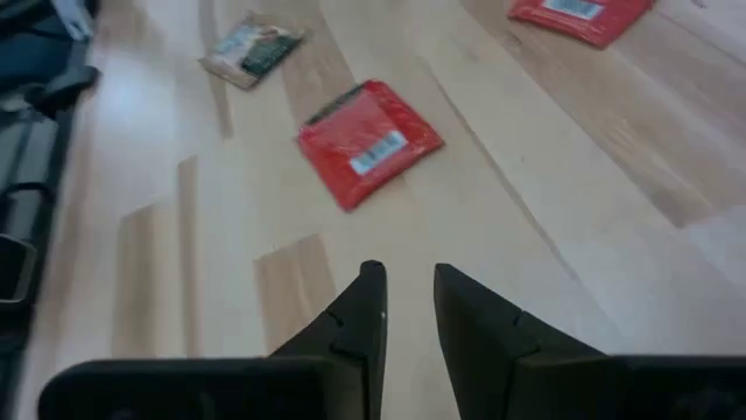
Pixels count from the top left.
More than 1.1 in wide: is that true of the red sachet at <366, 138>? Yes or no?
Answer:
Yes
